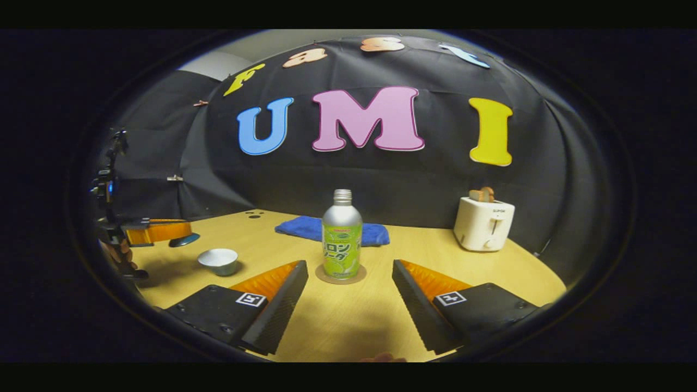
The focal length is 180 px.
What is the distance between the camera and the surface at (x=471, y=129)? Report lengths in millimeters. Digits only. 416
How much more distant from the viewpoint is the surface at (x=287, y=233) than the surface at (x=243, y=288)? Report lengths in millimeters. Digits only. 430
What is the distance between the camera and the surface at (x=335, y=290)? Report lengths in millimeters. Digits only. 251
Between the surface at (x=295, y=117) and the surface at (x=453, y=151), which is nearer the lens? surface at (x=453, y=151)
